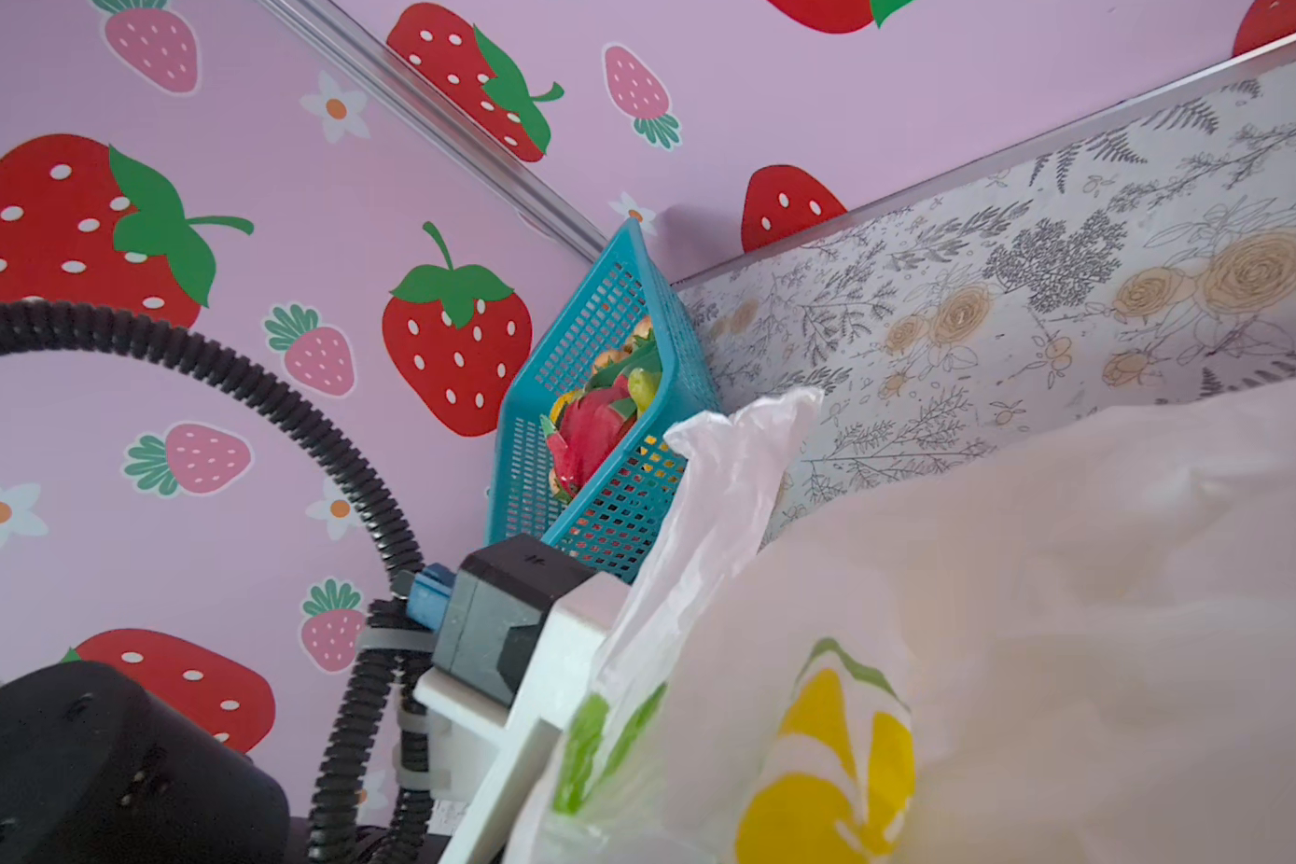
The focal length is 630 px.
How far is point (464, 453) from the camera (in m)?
0.76
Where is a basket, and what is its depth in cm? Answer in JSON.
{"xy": [606, 530], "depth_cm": 49.6}
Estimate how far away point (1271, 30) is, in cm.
32.5
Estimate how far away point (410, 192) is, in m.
0.71
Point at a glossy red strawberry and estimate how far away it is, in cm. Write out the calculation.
Pixel: (457, 328)
Opposite edges: (424, 402), (487, 269)
Apparent size = sqrt((487 - 424)^2 + (402 - 269)^2) = 147 px
Actual size: about 17.0 cm
Distance from the camera = focal length * actual size / apparent size = 630 * 17.0 / 147 = 72.9 cm
